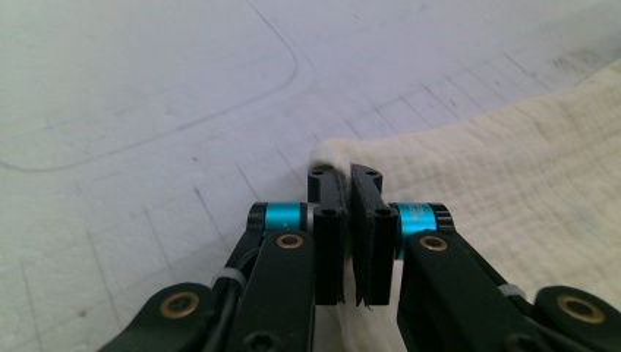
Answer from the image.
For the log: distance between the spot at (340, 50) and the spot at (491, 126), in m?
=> 0.096
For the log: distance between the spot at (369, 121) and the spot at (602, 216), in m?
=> 0.122
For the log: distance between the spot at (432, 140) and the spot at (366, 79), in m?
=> 0.052
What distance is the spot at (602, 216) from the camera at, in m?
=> 0.153
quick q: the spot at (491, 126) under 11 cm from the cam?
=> No.
